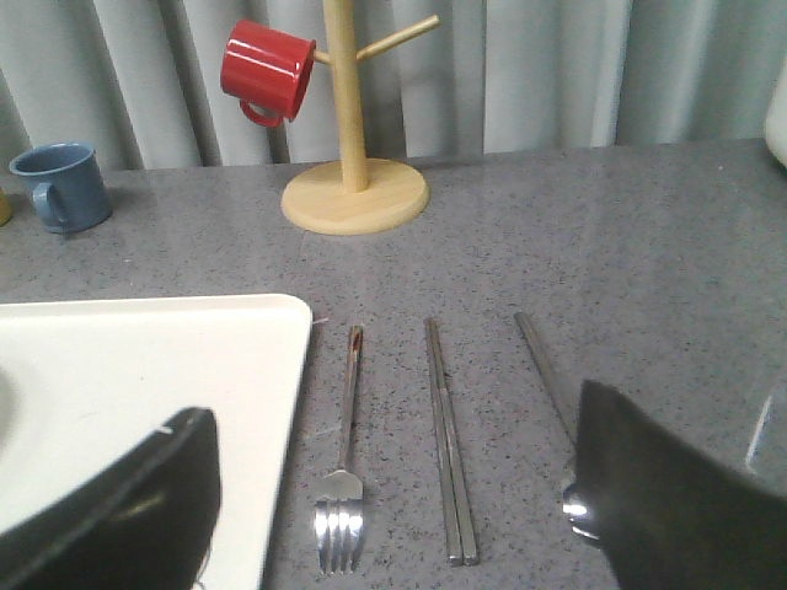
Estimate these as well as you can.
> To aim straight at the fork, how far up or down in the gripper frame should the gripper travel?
15.4 cm down
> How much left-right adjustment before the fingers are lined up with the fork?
3.2 cm to the left
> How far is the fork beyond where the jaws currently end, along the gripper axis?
About 17.4 cm
